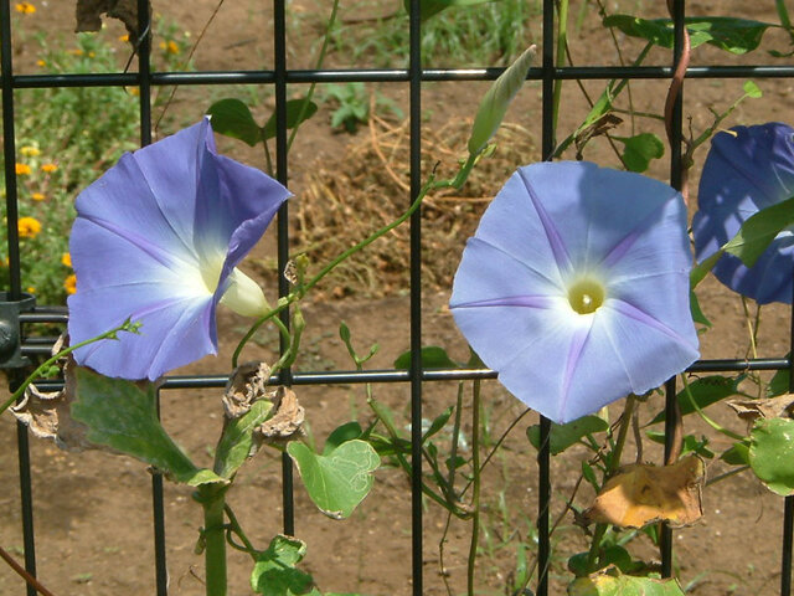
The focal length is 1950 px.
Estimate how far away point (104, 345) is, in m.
0.679
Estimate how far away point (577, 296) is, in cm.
68.9
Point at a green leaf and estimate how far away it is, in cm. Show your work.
Position in the image: (697, 31)
Opposite edges: (604, 25), (763, 35)
Span in pixels = √((763 - 604)² + (35 - 25)²) = 159 px
Real span ≈ 6.2 cm
Depth = focal length · real span / span in pixels = 1950 · 6.2 / 159 = 76.0 cm
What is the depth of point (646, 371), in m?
0.665
